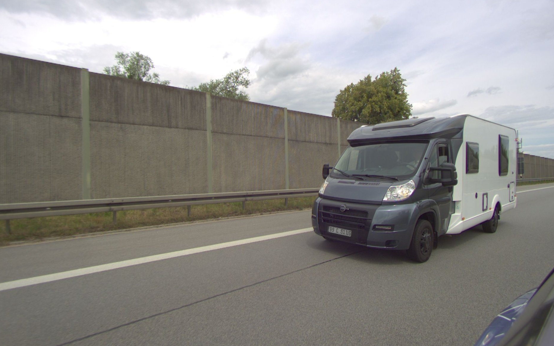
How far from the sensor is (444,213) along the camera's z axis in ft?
17.5

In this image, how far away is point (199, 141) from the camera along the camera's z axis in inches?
424

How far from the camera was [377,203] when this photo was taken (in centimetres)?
498

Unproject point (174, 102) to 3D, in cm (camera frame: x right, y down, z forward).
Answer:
(-359, -239, 1017)

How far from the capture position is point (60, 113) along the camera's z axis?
26.3ft

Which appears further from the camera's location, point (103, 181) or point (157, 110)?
point (157, 110)

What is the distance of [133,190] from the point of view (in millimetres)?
9233

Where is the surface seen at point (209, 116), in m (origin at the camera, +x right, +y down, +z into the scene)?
(-2.56, -2.06, 11.06)

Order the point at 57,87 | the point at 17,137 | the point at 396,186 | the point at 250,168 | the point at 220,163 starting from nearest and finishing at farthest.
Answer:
the point at 396,186
the point at 17,137
the point at 57,87
the point at 220,163
the point at 250,168

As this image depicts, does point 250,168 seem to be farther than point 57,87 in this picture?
Yes

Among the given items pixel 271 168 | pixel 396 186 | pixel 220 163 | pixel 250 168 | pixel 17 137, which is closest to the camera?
pixel 396 186

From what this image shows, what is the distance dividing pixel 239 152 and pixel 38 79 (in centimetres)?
663

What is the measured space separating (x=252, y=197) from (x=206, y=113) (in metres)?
3.65

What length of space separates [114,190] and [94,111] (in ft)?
7.62

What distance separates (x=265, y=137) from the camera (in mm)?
12827

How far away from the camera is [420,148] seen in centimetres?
617

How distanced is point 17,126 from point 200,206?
5.35 m

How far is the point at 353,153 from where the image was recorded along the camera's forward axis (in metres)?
6.63

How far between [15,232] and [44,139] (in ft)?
9.23

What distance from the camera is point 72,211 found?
6476mm

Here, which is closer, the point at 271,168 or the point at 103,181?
the point at 103,181

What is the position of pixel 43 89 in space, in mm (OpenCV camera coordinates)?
(-6286, -2159, 7766)

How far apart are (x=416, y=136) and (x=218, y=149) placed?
7.52 meters
